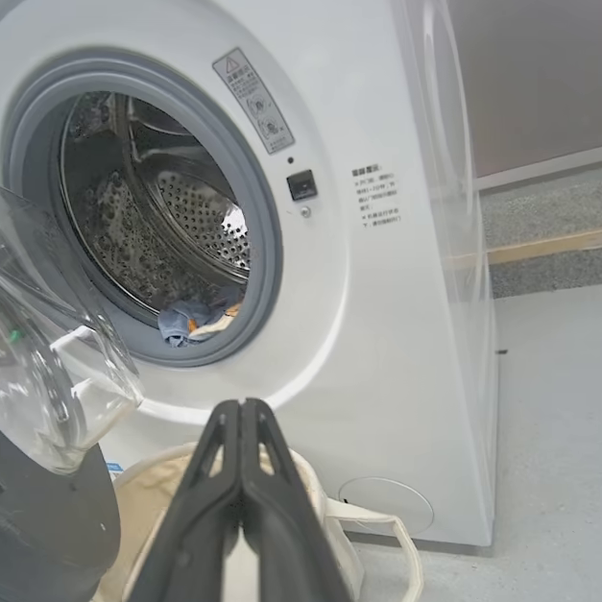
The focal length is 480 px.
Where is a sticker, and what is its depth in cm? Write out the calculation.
Pixel: (233, 68)
Endpoints: (226, 55), (284, 147)
Apparent size = sqrt((284 - 226)**2 + (147 - 55)**2) = 109 px
Actual size ~ 8.2 cm
Depth = focal length * actual size / apparent size = 480 * 8.2 / 109 = 36.1 cm
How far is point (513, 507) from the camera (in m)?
0.603
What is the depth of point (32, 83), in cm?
45.3
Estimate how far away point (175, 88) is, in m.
0.391
